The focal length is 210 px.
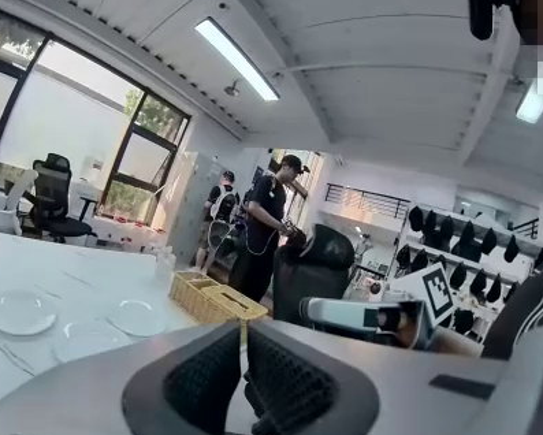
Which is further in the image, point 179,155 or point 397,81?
point 179,155

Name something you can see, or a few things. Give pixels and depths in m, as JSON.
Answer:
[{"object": "table", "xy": [99, 285], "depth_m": 0.475}]

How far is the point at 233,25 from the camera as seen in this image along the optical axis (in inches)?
65.55

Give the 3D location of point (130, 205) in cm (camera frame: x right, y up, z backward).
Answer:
(-240.8, 20.2, -302.8)

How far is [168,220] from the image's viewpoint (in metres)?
3.052

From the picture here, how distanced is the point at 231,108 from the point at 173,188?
1.843 m

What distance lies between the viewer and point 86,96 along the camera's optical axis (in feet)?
6.538

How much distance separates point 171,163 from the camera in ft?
11.213

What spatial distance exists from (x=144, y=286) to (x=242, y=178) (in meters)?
4.167

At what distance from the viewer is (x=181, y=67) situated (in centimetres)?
255.6

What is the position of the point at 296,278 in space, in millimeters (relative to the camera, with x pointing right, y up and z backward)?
(102, -246, -820)

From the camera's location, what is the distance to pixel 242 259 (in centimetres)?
186.2

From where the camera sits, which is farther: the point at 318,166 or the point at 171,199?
the point at 318,166

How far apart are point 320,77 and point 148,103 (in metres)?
2.721

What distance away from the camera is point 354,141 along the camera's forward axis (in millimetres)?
3148

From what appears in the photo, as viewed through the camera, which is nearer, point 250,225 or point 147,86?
point 250,225

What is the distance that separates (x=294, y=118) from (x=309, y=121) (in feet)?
0.841

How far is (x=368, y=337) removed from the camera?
0.621 feet
